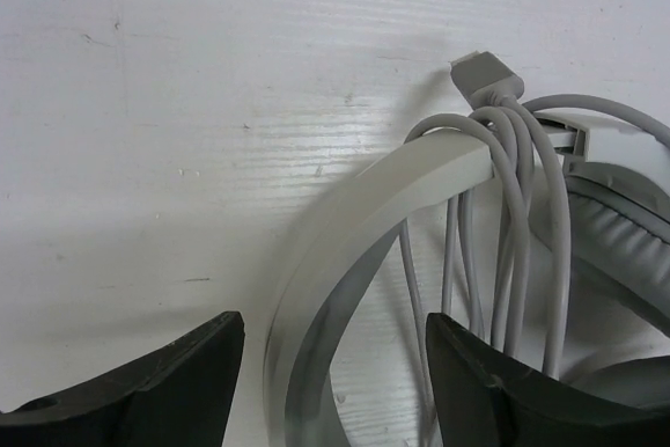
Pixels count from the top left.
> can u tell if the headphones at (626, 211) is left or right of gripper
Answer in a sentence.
Compared with the jaws, the headphones at (626, 211) are off to the right.
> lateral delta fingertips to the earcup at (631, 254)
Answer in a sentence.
The lateral move that lines the hand up with the earcup at (631, 254) is 9.9 cm to the right.
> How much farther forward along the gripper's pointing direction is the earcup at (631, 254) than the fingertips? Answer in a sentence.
The forward offset of the earcup at (631, 254) from the gripper's fingertips along the gripper's axis is 2.0 cm.
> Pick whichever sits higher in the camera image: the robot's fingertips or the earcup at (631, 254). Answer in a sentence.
The earcup at (631, 254) is higher in the camera image.
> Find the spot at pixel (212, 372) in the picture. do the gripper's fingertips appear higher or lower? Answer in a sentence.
In the picture, the gripper's fingertips appear higher than the spot at pixel (212, 372).
